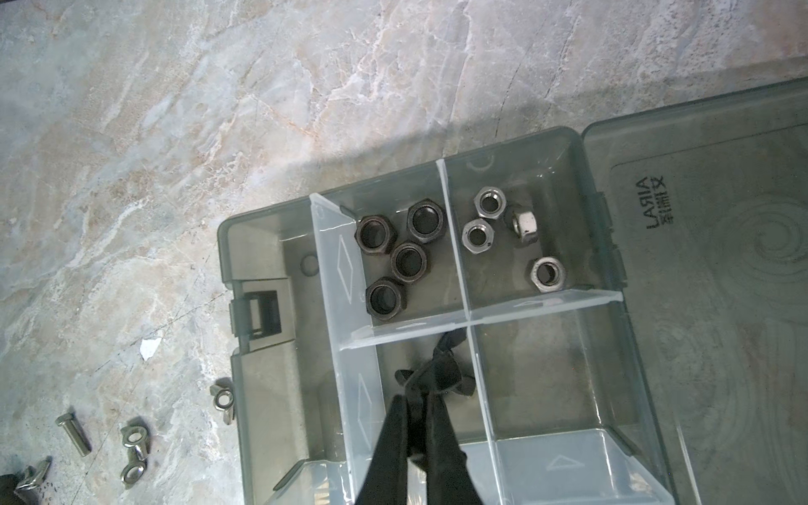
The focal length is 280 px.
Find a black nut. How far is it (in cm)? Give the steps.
Location: (374, 235)
Edges: (354, 235), (397, 235)
Apparent size = 397 - 354 = 43 px
Actual size ≈ 2.6 cm
Distance from the camera = focal length · actual size / apparent size = 280 · 2.6 / 43 = 16.9 cm
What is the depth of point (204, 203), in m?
0.222
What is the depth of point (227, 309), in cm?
21.0
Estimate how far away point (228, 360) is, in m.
0.206
